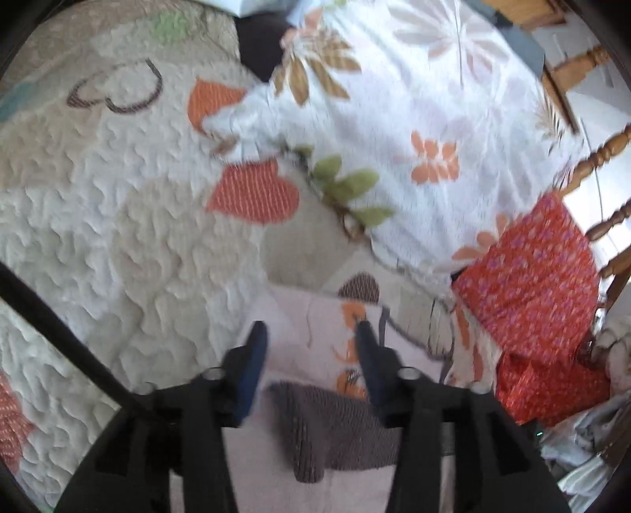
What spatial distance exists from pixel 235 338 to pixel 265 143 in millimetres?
186

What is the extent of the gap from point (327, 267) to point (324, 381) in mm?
110

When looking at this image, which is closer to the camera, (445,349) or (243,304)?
(243,304)

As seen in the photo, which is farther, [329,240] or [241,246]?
[329,240]

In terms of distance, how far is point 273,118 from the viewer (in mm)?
213

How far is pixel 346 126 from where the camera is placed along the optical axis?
0.736ft

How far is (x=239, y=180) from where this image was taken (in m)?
0.21

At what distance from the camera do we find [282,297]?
0.663 ft

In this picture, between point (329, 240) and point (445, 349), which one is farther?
point (445, 349)

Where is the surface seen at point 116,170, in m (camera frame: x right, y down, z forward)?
(-0.152, -0.073, 0.132)

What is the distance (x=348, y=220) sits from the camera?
277mm

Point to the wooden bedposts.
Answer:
[600,154]

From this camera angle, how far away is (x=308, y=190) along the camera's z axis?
257 millimetres

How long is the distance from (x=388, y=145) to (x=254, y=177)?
0.467 ft

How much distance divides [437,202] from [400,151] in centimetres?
7.4

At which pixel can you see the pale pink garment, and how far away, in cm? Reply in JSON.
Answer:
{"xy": [291, 328], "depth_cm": 19.8}

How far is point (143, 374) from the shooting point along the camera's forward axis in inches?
4.52

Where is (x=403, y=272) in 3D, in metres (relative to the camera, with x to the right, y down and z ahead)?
(0.127, 0.011, 0.320)

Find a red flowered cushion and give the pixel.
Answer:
(532, 268)

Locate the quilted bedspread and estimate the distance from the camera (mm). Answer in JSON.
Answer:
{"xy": [118, 237], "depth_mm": 126}

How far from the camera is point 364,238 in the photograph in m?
0.29
